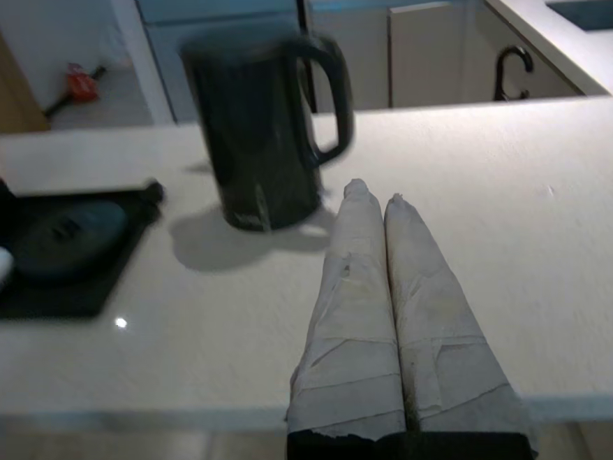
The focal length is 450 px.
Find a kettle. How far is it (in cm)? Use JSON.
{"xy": [244, 61], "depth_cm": 46.4}
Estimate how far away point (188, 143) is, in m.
0.794
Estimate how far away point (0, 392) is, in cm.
41.6
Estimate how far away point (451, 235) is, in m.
0.538
